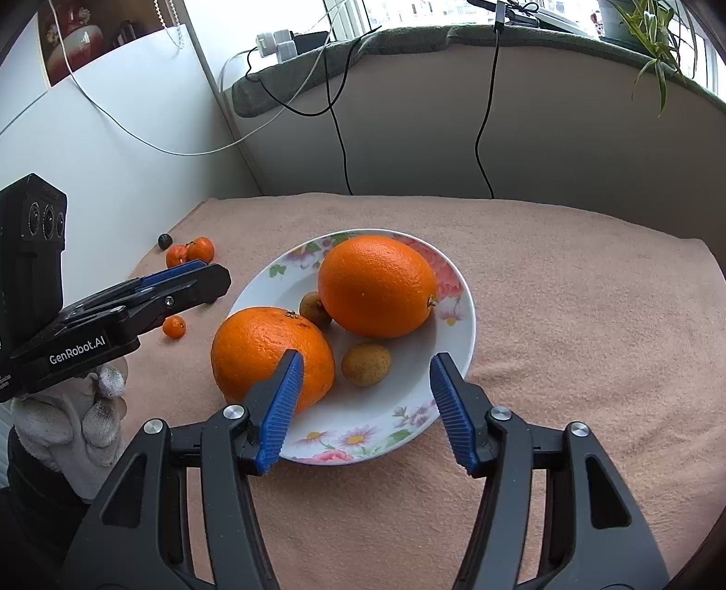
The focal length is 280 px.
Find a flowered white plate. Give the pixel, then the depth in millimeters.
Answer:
(460,345), 149 millimeters

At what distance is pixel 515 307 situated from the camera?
0.18 m

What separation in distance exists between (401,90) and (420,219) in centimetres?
21.2

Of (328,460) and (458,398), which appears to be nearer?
(458,398)

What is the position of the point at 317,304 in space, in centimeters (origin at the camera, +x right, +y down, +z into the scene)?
(-3.2, 0.7, 19.7)

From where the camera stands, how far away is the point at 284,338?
5.48 inches

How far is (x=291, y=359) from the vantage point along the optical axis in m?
0.11

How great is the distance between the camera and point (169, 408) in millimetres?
195

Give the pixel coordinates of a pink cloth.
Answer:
(570, 317)

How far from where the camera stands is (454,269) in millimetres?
178

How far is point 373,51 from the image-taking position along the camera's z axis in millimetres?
280

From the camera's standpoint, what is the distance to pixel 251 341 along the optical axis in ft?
0.44

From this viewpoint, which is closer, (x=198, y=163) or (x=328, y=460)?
(x=328, y=460)

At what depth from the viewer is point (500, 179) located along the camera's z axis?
1.179 ft

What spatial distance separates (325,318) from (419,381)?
8.0 cm

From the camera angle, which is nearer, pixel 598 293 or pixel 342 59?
pixel 598 293

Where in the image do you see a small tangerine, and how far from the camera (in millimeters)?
[175,326], 247 millimeters

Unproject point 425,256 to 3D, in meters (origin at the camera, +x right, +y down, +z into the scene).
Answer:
(0.045, -0.027, 0.199)

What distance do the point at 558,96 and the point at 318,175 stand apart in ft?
1.41

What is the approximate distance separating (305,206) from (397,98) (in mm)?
205
